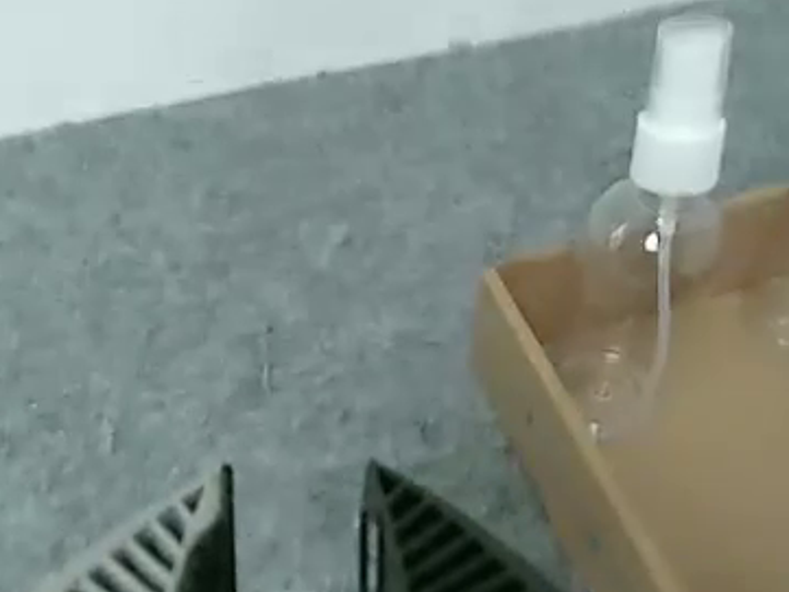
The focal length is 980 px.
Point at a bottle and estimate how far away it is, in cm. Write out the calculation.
Location: (652, 239)
Endpoints: (595, 204), (716, 249)
Size in pixels = √((716 − 595)² + (249 − 204)²) = 129 px
Actual size ≈ 3.5 cm
Distance from the camera = focal length × actual size / size in pixels = 980 × 3.5 / 129 = 26.6 cm
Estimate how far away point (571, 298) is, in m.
0.317
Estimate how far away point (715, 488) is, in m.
0.309
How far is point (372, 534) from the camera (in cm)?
12.7
